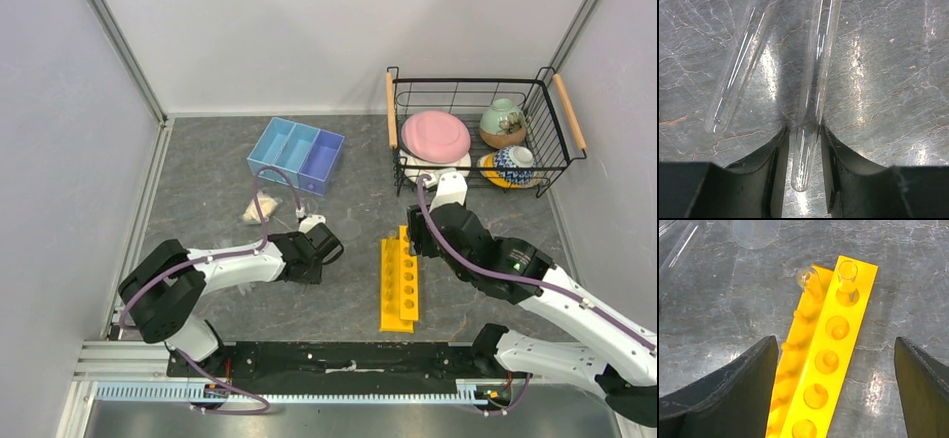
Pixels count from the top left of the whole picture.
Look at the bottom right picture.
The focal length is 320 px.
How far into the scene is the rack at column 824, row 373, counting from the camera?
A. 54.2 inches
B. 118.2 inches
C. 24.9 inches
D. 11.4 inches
D

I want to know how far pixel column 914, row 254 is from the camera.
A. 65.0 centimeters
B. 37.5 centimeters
B

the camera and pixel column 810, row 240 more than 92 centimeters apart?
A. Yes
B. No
B

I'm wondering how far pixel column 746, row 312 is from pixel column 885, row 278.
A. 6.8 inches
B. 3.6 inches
A

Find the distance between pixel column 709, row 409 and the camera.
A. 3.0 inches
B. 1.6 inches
A

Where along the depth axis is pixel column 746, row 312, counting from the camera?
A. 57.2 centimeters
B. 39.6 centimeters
B

